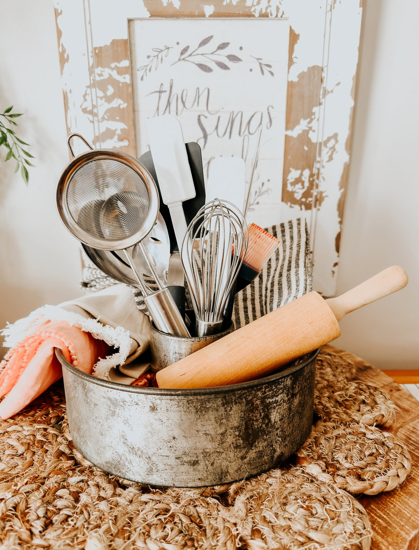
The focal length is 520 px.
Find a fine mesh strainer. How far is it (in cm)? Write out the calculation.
Pixel: (116, 216)
Edge pixels: (71, 133), (179, 335)
Size in the image = √((179 − 71)² + (335 − 133)²) = 229 px
Actual size ≈ 24.2 cm
Distance = focal length × actual size ÷ size in the image = 520 × 24.2 ÷ 229 = 55.0 cm
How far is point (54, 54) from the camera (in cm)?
76.9
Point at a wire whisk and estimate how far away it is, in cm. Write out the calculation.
Pixel: (213, 260)
Edge pixels: (205, 335), (220, 201)
Size in the image = √((220 − 205)² + (335 − 201)²) = 135 px
Actual size ≈ 15.1 cm
Distance = focal length × actual size ÷ size in the image = 520 × 15.1 ÷ 135 = 58.2 cm
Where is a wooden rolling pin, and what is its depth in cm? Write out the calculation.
Pixel: (277, 336)
Edge pixels: (160, 386), (407, 276)
Size in the image = √((407 − 160)² + (386 − 276)²) = 270 px
Actual size ≈ 27.7 cm
Distance = focal length × actual size ÷ size in the image = 520 × 27.7 ÷ 270 = 53.3 cm
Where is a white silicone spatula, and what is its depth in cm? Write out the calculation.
Pixel: (171, 170)
Edge pixels: (163, 116), (196, 311)
Size in the image = √((196 − 163)² + (311 − 116)²) = 198 px
Actual size ≈ 22.9 cm
Distance = focal length × actual size ÷ size in the image = 520 × 22.9 ÷ 198 = 60.1 cm
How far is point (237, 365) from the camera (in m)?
0.526
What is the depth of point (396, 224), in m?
0.852
